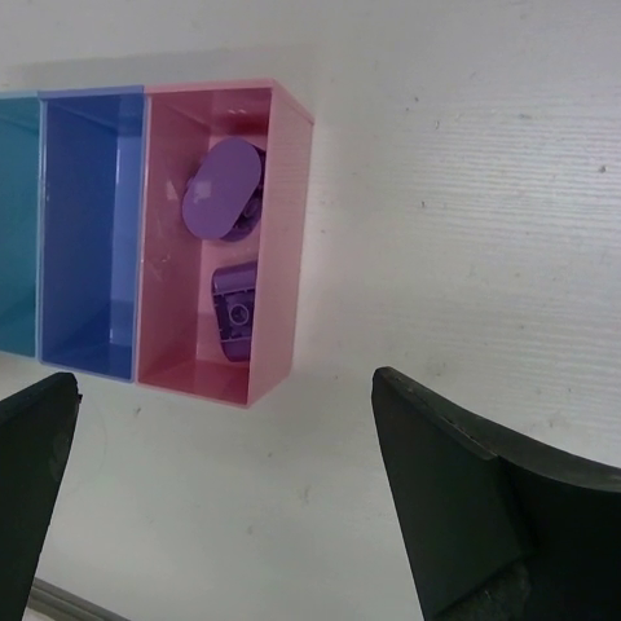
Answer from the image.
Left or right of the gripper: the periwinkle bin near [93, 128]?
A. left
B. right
A.

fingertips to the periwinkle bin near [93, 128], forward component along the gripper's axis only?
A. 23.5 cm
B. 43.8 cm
A.

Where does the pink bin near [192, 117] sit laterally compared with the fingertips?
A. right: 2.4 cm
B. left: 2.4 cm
B.

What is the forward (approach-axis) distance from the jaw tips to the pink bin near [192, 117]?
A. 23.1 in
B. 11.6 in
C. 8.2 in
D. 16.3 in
C.

